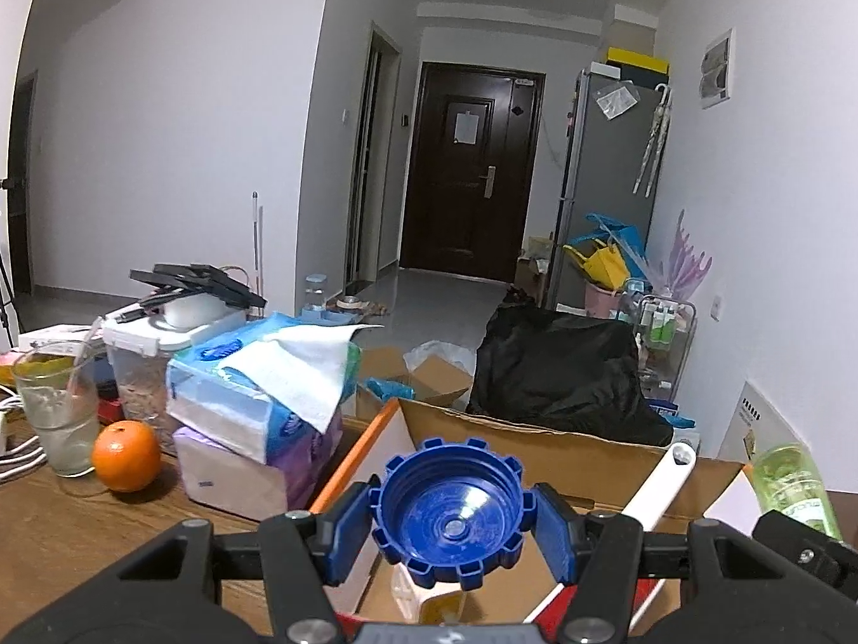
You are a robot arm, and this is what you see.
Where along the depth axis is the blue cap at (453, 510), counting from the camera?
156mm
What distance is there between the cardboard box at (439, 382) and the blue cap at (453, 510)?
1687mm
What does the blue cap at (453, 510) measure across?
49mm
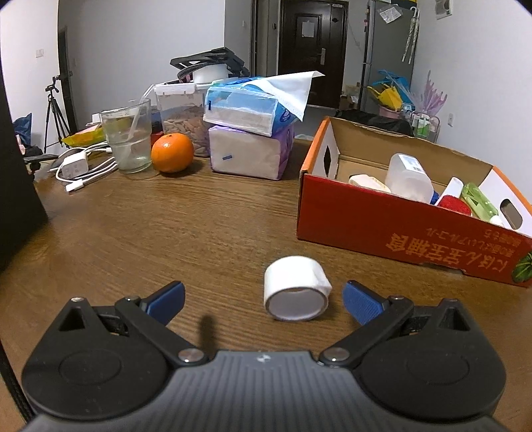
Where along the depth axis is the white tape roll at (298, 287), counting from the camera?
147mm
What distance is there between the white tape roll at (298, 287) and the red cardboard box at (342, 215)?
90mm
What does the white tape roll at (298, 287) measure across?
44mm
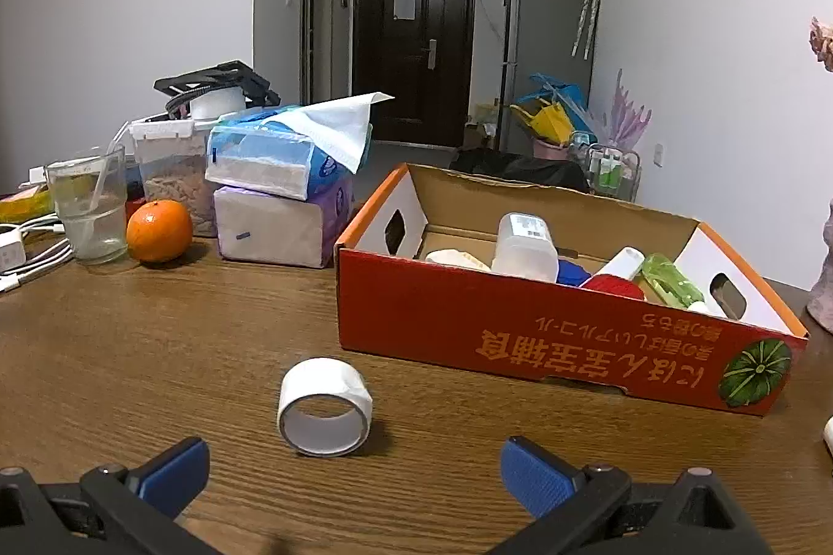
Where along the depth axis is the red cardboard box at (401, 304), counting from the camera?
269mm
What distance is there between the white tape roll at (312, 434) and the red cardboard box at (401, 304)?
94mm
